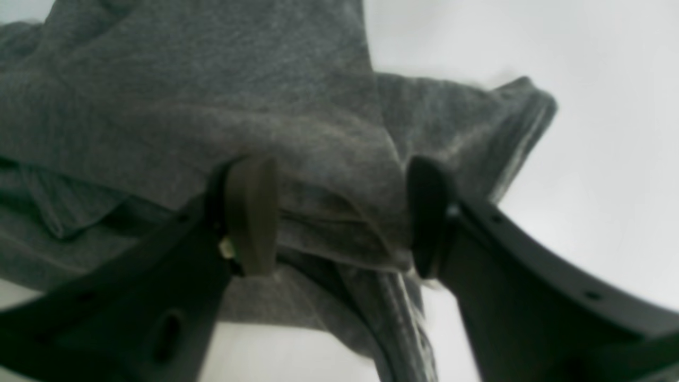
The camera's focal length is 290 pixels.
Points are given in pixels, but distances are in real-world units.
The Euclidean distance from the spot at pixel x=409, y=40 to the spot at pixel x=601, y=19 measures 12.5 centimetres.
The Euclidean distance from the spot at pixel x=611, y=97 to the spot at pixel x=431, y=40 measures 12.0 centimetres.
The Euclidean distance from the spot at pixel x=581, y=245 to the spot at pixel x=472, y=32 measures 15.2 centimetres.
Along the camera's viewing axis, the spot at pixel x=581, y=245 is 18.1 centimetres out.
The camera sees the spot at pixel x=409, y=40 at a depth of 18.5 centimetres.
The photo places the spot at pixel x=431, y=40 at a depth of 18.5 centimetres.
Seen from the camera, the spot at pixel x=611, y=97 lies at a depth of 18.3 centimetres.
The scene depth at the spot at pixel x=554, y=228 is 18.1 centimetres.
